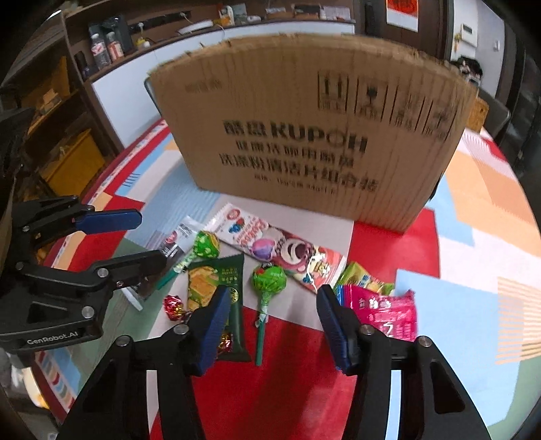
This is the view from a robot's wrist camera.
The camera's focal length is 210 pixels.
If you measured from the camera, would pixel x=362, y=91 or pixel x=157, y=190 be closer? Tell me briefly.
Pixel x=362, y=91, I think.

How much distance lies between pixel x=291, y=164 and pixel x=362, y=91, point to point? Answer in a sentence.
It comes to 7.9 centimeters.

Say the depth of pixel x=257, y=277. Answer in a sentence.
I'd estimate 14.7 centimeters.

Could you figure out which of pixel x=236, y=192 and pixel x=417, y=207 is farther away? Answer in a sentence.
Pixel x=236, y=192 is farther.

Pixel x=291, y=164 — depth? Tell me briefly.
15.2 centimeters or so.

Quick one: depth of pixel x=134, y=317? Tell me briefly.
Roughly 15.6 centimeters from the viewpoint.

